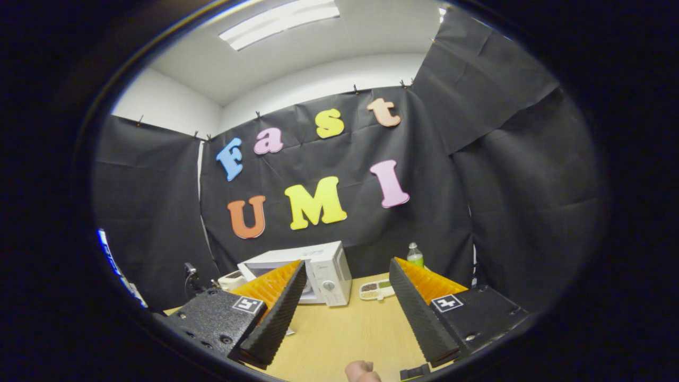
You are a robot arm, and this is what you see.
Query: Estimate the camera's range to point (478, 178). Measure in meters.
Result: 0.615 meters.
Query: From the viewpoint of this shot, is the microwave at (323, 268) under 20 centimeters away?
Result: Nope.
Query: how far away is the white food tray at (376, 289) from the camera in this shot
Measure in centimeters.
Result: 59.3 centimeters.
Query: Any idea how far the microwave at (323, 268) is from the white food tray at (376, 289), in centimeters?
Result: 27.6 centimeters.
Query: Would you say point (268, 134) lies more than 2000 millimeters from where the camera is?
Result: Nope.
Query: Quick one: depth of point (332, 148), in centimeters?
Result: 97.2 centimeters.
